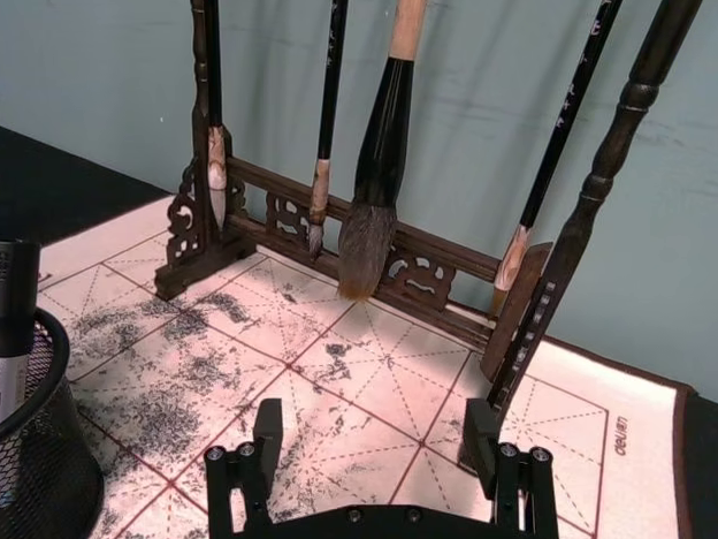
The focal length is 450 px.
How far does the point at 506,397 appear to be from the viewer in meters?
0.26

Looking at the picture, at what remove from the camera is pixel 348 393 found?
0.29 metres

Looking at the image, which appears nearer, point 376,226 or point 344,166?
point 376,226

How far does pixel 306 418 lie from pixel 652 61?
245 millimetres

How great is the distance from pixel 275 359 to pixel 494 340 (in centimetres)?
14.5

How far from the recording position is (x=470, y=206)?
36.4 centimetres

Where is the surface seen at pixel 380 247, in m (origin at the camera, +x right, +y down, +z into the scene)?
(0.012, -0.013, 0.254)

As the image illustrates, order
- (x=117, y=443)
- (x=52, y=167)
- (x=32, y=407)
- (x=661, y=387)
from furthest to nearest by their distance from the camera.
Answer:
(x=52, y=167) → (x=661, y=387) → (x=117, y=443) → (x=32, y=407)

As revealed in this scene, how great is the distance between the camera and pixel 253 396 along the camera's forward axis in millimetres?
281

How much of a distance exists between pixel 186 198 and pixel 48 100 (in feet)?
1.14

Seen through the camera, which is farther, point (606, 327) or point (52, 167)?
point (52, 167)

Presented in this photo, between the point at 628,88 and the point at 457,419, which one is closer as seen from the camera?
the point at 628,88

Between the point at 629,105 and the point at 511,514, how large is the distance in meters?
0.16

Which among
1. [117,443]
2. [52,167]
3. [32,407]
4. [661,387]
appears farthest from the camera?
[52,167]

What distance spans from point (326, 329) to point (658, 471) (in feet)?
0.75

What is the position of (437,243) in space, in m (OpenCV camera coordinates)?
(0.045, -0.015, 0.263)

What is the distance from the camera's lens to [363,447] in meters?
0.26

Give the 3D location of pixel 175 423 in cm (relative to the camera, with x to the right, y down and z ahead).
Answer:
(-10.6, 8.9, 25.9)

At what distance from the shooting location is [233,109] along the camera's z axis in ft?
1.38

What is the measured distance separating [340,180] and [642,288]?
0.827ft

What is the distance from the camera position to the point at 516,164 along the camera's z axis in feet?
1.10

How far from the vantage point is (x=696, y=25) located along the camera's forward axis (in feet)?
0.85

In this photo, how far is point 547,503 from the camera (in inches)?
4.73
